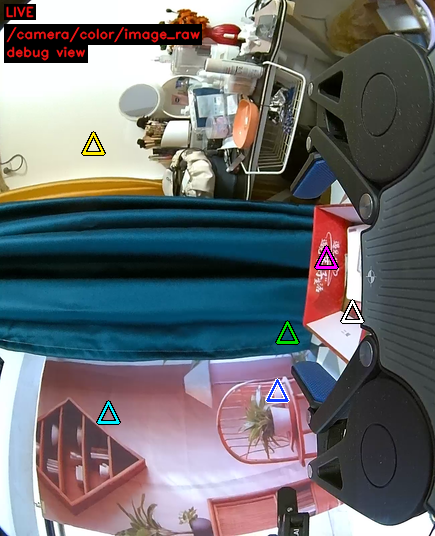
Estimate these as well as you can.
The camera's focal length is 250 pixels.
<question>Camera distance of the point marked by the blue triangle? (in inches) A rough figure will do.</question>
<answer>Around 43 inches.</answer>
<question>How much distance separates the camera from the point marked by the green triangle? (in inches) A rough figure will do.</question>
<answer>Around 31 inches.</answer>
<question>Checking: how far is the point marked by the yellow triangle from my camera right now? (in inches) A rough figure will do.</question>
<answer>Around 36 inches.</answer>
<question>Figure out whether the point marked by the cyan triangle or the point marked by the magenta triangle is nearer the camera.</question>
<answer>The point marked by the magenta triangle.</answer>
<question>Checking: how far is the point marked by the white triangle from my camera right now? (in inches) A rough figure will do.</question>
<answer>Around 23 inches.</answer>
